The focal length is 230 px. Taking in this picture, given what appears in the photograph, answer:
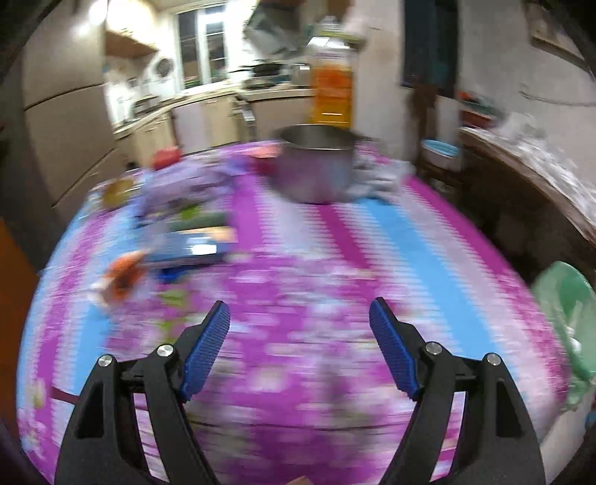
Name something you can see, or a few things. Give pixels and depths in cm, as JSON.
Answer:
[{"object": "orange scrap", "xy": [125, 274], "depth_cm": 20.3}, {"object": "blue packet", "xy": [190, 248], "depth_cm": 23.1}]

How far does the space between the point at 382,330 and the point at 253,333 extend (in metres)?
0.125

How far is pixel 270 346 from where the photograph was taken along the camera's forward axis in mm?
176

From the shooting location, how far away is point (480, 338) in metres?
0.161

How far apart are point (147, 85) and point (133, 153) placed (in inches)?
78.41

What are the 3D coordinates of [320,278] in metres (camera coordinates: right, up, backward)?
(0.020, -0.032, -0.227)

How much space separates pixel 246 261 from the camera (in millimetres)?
245

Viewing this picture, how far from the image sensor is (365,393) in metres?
0.143

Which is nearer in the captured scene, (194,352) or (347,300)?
(194,352)

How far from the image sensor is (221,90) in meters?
2.254

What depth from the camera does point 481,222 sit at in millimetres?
1299

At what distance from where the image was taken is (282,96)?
1245mm

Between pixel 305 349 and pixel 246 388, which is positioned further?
pixel 305 349

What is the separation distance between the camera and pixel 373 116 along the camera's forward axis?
4.030 feet

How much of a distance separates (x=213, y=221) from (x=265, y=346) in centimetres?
16.7

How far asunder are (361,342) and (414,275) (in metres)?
0.100

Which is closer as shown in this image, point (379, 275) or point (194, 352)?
point (194, 352)

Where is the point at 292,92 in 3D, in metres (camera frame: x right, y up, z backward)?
(-0.050, 0.995, -1.238)
